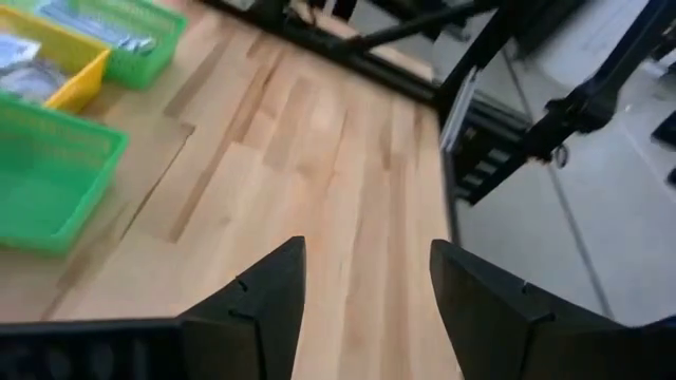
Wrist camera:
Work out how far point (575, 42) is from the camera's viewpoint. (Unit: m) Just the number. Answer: 3.049
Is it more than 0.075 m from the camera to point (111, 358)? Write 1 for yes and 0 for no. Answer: 0
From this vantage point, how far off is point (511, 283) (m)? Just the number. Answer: 0.075
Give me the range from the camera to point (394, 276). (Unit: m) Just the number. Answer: 0.392
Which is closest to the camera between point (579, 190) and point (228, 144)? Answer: point (228, 144)
